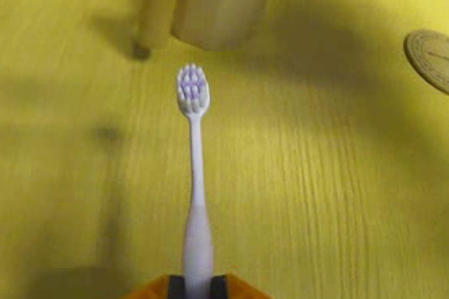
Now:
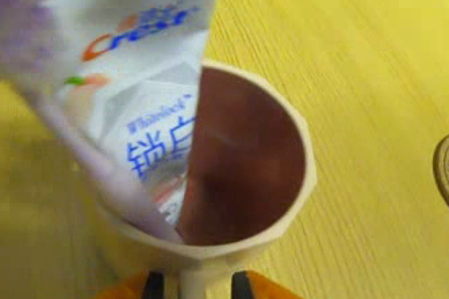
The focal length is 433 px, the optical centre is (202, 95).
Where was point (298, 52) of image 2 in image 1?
out of view
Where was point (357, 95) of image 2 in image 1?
out of view
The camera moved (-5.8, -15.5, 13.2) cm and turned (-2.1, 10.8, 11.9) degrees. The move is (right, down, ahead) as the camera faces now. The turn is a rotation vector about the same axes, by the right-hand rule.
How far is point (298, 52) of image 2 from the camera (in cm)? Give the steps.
Match in image 1: out of view, so can't triangulate
Depth ≈ 30.6 cm
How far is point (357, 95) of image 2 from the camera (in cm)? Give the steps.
Match in image 1: out of view, so can't triangulate
Depth ≈ 28.5 cm
